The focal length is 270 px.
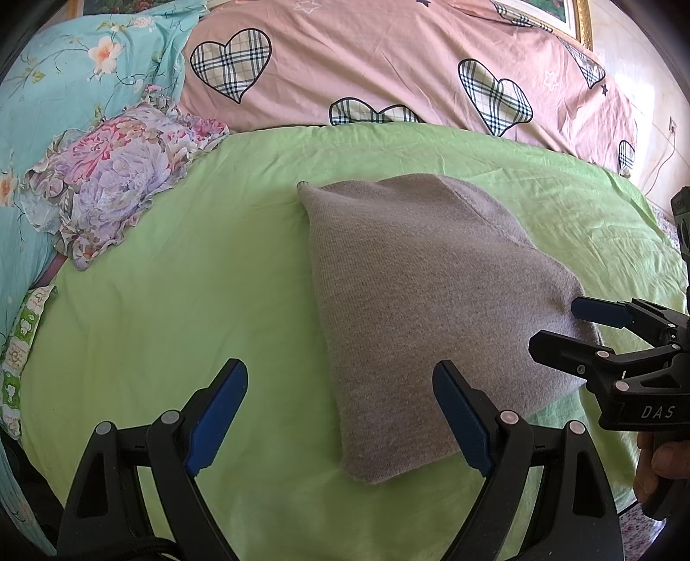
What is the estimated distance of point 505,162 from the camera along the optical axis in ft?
1.406

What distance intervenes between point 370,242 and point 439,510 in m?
0.195

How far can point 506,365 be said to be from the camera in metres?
0.145

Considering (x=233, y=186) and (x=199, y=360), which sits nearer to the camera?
(x=199, y=360)

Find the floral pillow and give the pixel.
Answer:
(112, 181)

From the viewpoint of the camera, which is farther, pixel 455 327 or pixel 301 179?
pixel 301 179

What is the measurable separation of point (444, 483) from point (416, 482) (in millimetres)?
18

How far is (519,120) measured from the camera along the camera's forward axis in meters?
0.430

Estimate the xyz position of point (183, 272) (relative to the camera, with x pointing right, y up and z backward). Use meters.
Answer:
(-0.174, 0.020, -0.261)

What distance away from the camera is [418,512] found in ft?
0.378

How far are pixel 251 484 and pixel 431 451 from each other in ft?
0.361

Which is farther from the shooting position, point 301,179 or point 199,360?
point 301,179

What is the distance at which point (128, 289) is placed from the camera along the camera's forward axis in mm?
243

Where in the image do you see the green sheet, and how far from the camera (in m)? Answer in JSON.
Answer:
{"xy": [173, 302], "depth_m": 0.231}

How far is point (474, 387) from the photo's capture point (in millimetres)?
135

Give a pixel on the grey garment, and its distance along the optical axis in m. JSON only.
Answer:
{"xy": [431, 311], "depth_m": 0.159}

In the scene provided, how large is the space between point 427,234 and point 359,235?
5.5 cm

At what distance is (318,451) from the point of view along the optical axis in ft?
0.475

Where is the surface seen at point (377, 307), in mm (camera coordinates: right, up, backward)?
(23, -10, -164)

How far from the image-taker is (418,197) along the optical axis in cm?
27.7
